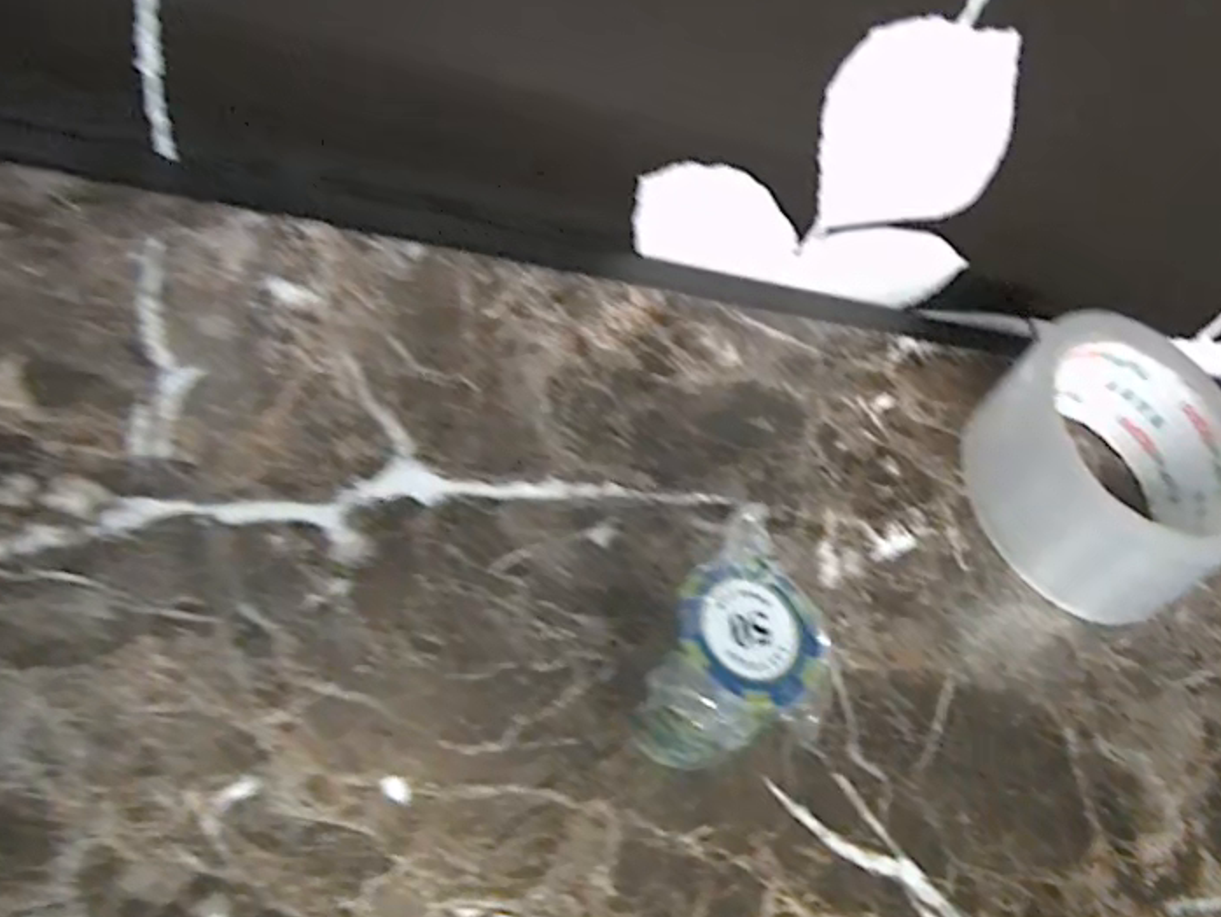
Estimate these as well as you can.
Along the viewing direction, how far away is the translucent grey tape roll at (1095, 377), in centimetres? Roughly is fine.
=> Close to 45 cm.
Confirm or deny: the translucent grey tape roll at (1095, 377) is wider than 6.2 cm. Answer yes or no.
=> yes
